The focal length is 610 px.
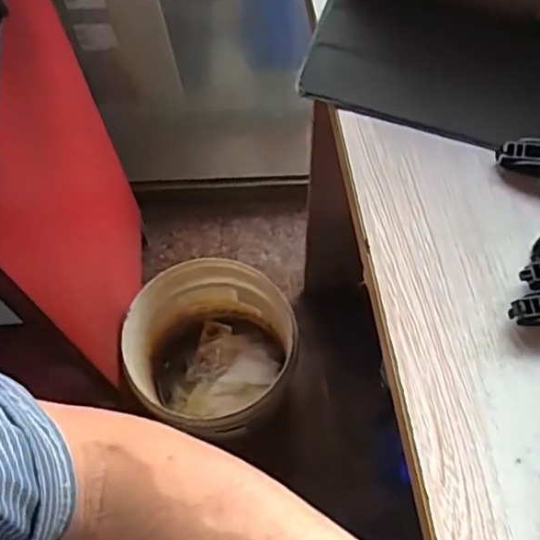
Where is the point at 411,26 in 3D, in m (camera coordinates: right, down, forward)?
(0.116, -0.196, 0.511)

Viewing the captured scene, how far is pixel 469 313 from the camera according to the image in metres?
0.38

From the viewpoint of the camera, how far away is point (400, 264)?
40.1cm

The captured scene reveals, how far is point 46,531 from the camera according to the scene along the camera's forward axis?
283mm

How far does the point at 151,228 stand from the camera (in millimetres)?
1337

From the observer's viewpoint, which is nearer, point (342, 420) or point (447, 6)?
point (447, 6)

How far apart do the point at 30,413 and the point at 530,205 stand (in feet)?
1.11

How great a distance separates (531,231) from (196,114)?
1047 millimetres

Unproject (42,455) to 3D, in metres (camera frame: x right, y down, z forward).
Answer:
(-0.105, 0.087, 0.286)

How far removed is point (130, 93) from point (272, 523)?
46.09 inches

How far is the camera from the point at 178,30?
50.81 inches

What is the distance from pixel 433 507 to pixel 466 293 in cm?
13.7

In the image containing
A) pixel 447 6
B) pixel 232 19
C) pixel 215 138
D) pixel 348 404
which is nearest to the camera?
pixel 447 6

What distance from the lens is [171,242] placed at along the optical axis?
1.30 meters

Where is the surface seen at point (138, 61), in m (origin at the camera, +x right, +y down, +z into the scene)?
(-0.252, -0.400, 1.252)

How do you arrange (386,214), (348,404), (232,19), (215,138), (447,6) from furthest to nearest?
(215,138) > (232,19) > (348,404) > (447,6) > (386,214)

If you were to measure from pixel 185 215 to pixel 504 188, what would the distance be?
990 mm

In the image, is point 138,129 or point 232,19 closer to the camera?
point 232,19

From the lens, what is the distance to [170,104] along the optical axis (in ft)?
4.40

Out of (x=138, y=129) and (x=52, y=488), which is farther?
(x=138, y=129)

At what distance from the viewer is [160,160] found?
146.4cm

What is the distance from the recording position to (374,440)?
3.693 feet

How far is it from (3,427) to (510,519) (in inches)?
10.61
